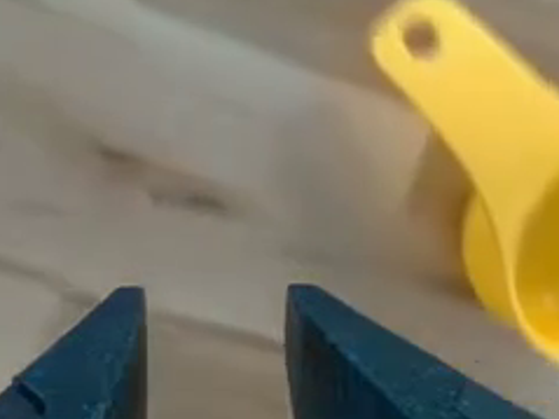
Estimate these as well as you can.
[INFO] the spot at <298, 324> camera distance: 0.10 meters
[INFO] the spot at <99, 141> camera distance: 0.23 meters
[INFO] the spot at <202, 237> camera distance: 0.25 meters
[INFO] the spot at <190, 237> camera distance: 0.25 meters
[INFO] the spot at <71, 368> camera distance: 0.07 meters
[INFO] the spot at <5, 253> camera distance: 0.23 meters
